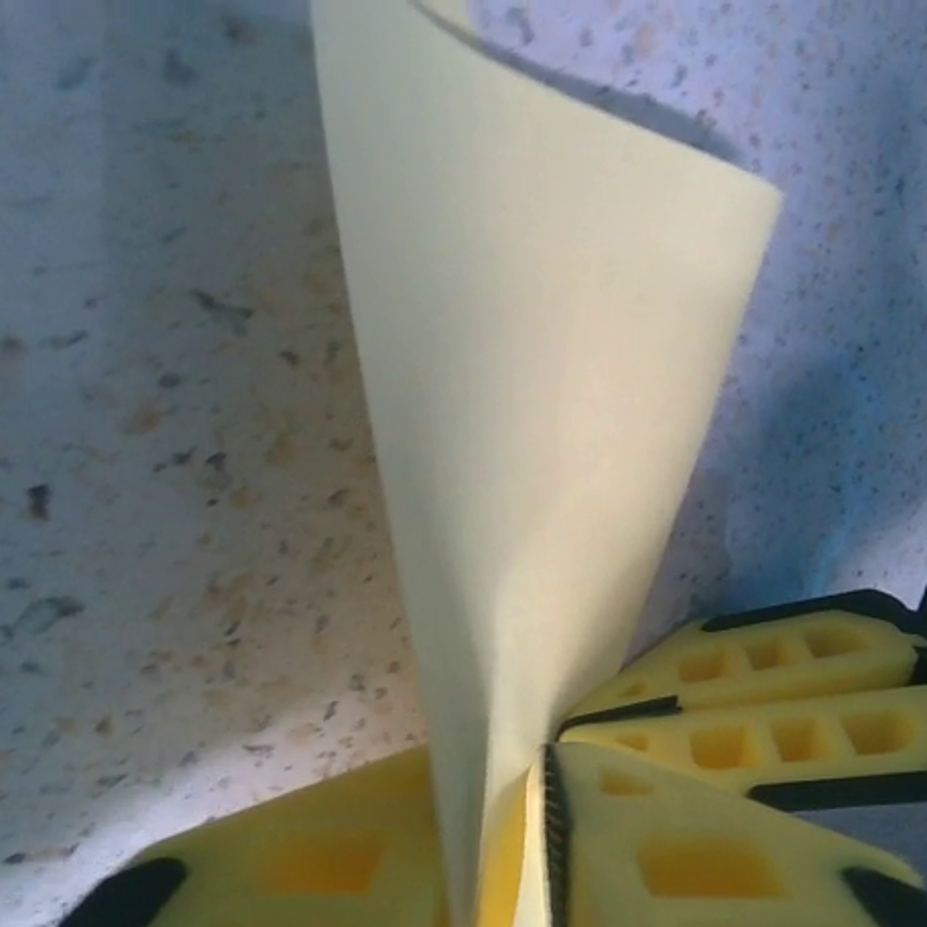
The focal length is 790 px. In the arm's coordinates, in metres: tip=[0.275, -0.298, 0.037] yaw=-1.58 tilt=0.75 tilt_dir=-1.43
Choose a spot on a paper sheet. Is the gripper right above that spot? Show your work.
Paper sheet: pixel (553, 263)
Going straight down, the gripper lands at: (381, 676)
Gap right in the image ≈ 0.029 m
Gap up in the image ≈ 0.055 m
Image right, in the arm's axes = (cos(yaw), sin(yaw)) = (cos(-1.58), sin(-1.58)) = (-0.009, -1.000)
Image up, in the arm's axes = (-sin(yaw), cos(yaw)) = (1.000, -0.009)
Move = gap right · image right + gap up · image up = 0.029 · (-0.009, -1.000) + 0.055 · (1.000, -0.009) = (0.055, -0.029) m
Target = tip + move = (0.275, -0.298) + (0.055, -0.029) = (0.330, -0.327) m
Distance to move = √(0.055² + (-0.029)²) = 0.062 m
Lined up (within 0.02 m)? 0.062 ≥ 0.02, so no
